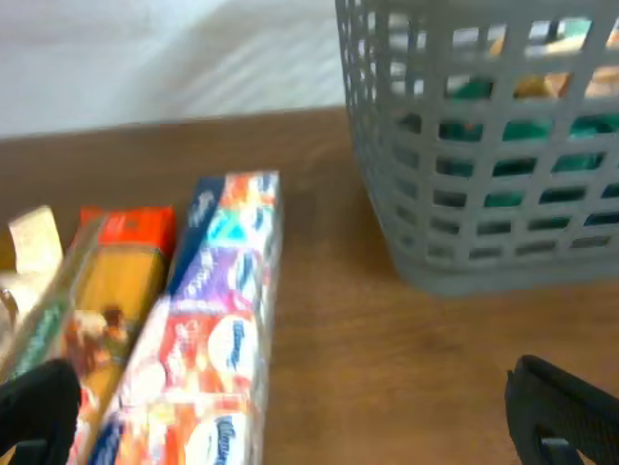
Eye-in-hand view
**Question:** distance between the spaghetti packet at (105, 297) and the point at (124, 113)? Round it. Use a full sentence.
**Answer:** The Euclidean distance from the spaghetti packet at (105, 297) to the point at (124, 113) measures 39 cm.

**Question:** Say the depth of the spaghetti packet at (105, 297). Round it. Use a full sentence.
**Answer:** The distance from the camera to the spaghetti packet at (105, 297) is 28 cm.

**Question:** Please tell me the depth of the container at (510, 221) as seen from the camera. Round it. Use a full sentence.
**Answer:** The camera sees the container at (510, 221) at a depth of 26 cm.

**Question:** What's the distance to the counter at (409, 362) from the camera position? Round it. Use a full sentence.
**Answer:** The estimated depth of the counter at (409, 362) from the camera is 27 cm.

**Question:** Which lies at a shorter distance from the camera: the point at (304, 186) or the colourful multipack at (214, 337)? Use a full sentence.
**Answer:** Of the point at (304, 186) and the colourful multipack at (214, 337), the camera is closer to the colourful multipack at (214, 337).

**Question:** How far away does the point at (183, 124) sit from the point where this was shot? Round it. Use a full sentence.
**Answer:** Relative to the camera, the point at (183, 124) sits at a depth of 58 cm.

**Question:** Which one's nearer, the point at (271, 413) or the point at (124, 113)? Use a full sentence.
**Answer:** Between the point at (271, 413) and the point at (124, 113), the lens is nearest to the point at (271, 413).

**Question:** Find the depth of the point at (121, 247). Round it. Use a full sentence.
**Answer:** The point at (121, 247) has a depth from the camera of 33 cm.

